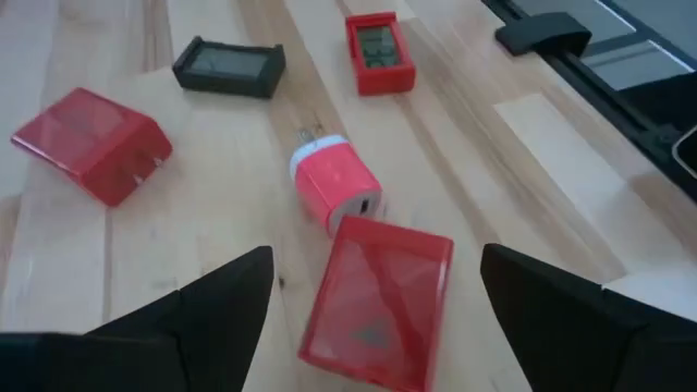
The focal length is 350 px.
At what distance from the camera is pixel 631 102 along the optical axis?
0.210m

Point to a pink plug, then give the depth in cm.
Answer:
(332,191), 15.1 cm

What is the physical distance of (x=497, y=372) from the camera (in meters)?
0.137

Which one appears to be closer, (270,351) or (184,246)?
(270,351)

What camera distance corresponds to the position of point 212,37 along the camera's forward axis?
0.265 meters

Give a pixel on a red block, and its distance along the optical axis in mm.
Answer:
(376, 301), 127 mm

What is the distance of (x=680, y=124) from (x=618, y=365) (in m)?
0.202

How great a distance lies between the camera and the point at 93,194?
17.3 centimetres

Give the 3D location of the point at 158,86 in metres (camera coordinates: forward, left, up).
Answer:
(0.237, 0.130, 0.077)

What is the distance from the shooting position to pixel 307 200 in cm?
16.0

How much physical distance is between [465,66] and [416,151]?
0.083 meters

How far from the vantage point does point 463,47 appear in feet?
0.811

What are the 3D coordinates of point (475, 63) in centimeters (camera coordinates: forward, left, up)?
(23.7, -8.4, 9.2)

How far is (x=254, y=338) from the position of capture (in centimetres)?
9.0

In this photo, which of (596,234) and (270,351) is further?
(596,234)

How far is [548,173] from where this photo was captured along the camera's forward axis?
0.612 feet

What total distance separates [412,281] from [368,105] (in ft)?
0.413

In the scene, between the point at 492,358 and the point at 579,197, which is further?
the point at 579,197

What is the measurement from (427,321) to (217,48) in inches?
8.32
